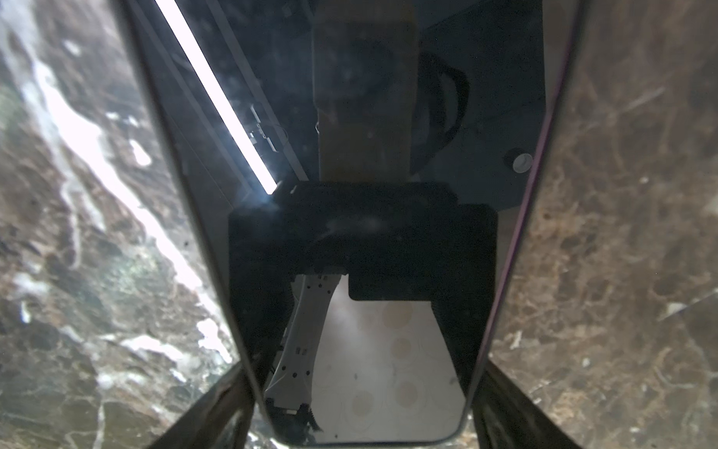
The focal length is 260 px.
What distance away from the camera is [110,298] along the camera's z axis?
0.081 meters

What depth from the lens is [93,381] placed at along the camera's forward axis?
0.326 feet

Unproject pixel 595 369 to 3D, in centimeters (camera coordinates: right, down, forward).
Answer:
(9.0, 5.1, 9.8)

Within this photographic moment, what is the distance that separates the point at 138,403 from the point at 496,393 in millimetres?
134

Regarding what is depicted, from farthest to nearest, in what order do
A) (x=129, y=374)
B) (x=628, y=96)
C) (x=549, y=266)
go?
(x=129, y=374) > (x=549, y=266) > (x=628, y=96)

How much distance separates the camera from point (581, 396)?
0.105 metres

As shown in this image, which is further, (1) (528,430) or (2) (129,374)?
(2) (129,374)

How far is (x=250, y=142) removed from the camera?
6.1 centimetres

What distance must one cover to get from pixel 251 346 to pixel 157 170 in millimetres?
56

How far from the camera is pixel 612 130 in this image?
5.9cm

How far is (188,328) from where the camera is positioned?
8.7cm

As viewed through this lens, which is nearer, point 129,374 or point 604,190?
point 604,190

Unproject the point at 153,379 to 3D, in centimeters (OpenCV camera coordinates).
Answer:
(-7.7, 5.4, 9.9)

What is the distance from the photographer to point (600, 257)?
75 mm

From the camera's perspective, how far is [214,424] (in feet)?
0.231

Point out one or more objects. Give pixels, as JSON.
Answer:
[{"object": "phone", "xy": [353, 240]}]

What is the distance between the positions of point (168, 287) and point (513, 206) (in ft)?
0.331

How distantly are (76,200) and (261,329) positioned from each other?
5.8 cm
